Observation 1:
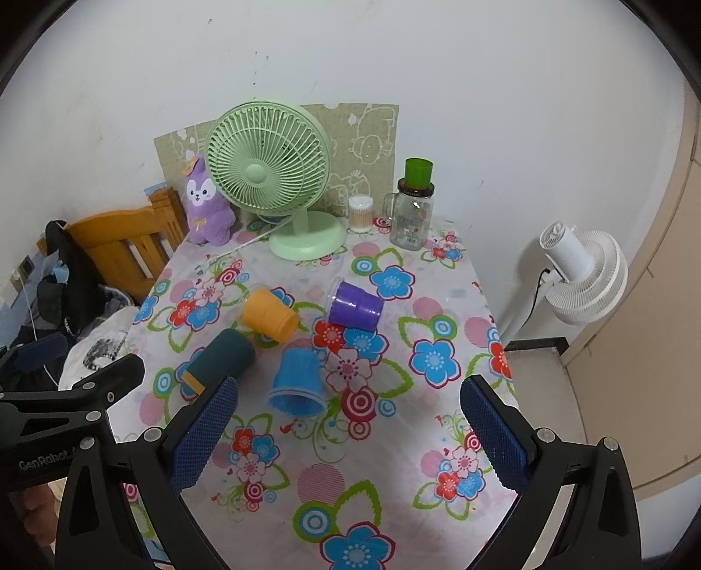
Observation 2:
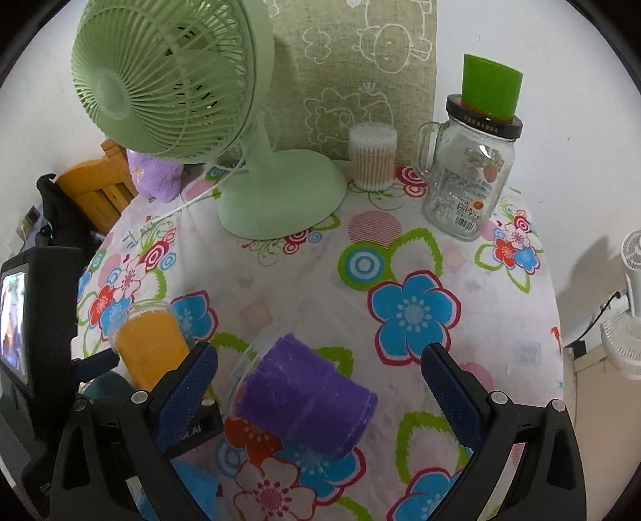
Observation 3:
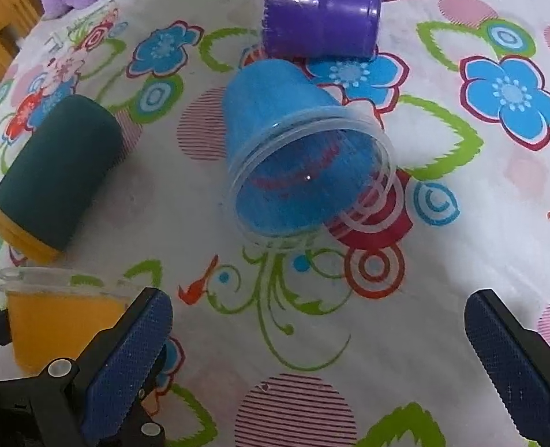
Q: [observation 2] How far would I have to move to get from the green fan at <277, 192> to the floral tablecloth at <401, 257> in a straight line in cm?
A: 16.1
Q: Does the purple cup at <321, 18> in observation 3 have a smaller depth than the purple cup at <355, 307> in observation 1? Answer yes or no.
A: yes
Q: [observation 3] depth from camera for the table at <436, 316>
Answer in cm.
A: 15.1
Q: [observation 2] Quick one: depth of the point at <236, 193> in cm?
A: 29.6
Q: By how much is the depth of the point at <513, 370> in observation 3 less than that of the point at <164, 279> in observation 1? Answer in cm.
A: 44.8
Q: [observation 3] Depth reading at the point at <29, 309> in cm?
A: 13.4
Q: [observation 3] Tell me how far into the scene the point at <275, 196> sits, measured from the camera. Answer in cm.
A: 17.6
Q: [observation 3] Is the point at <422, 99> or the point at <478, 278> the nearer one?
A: point at <478, 278>
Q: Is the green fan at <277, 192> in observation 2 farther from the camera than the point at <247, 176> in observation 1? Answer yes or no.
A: no
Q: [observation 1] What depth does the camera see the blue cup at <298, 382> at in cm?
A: 29.6
